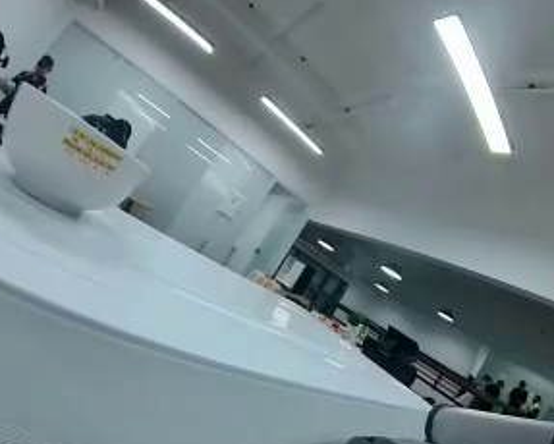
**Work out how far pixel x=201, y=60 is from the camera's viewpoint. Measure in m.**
5.034 m

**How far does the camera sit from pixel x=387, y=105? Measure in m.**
3.953 m

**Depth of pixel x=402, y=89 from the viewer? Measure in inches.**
137.5 in

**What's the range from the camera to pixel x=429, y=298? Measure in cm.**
427.5 cm

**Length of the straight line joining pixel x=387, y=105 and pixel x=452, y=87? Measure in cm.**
116.3 cm

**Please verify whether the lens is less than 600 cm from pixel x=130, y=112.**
yep

